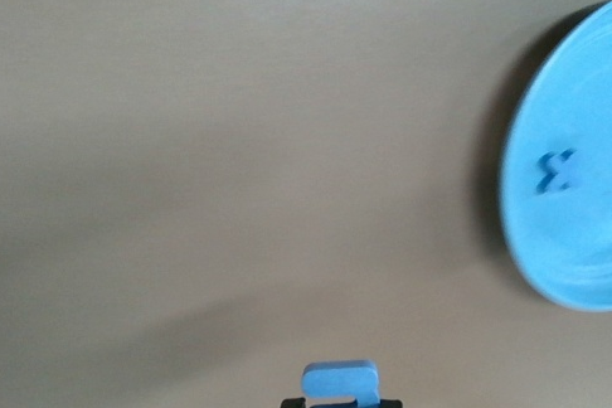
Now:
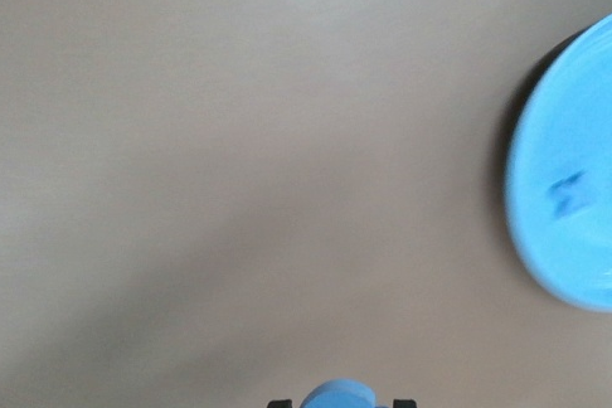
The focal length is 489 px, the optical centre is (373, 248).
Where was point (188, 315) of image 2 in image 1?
[85, 170]
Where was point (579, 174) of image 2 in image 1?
[572, 151]
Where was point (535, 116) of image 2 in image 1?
[555, 67]
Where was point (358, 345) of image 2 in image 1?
[288, 273]
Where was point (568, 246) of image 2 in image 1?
[539, 225]
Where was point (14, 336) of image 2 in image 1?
out of view
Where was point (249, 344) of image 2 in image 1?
[156, 233]
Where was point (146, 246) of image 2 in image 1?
[54, 56]
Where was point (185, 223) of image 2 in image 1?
[118, 45]
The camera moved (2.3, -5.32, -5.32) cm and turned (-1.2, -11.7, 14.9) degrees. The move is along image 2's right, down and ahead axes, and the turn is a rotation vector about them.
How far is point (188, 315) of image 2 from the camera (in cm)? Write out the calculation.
Same point in image 1: (85, 170)
Lens distortion: small
Without the rotation = (85, 170) rotated by (1.2, 11.7, -14.9) degrees = (195, 225)
Parallax in y = 225 - 315 = -90 px
Pixels from centre = 225 - 248 = -23 px
Depth = (focal length * move down - pixels from centre * move ahead) / parallax = (489 * (-5.32) - (-23) * (-5.32)) / (-90) = (-2601.48 - 122.36) / (-90) = -2723.84 / (-90) = 30.3 cm
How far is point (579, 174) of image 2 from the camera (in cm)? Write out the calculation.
Same point in image 1: (572, 151)
Lens distortion: small
Without the rotation = (572, 151) rotated by (1.2, 11.7, -14.9) degrees = (663, 62)
Parallax in y = 62 - 174 = -112 px
Pixels from centre = 62 - 248 = -186 px
Depth = (focal length * move down - pixels from centre * move ahead) / parallax = (489 * (-5.32) - (-186) * (-5.32)) / (-112) = (-2601.48 - 989.52) / (-112) = -3591 / (-112) = 32.1 cm
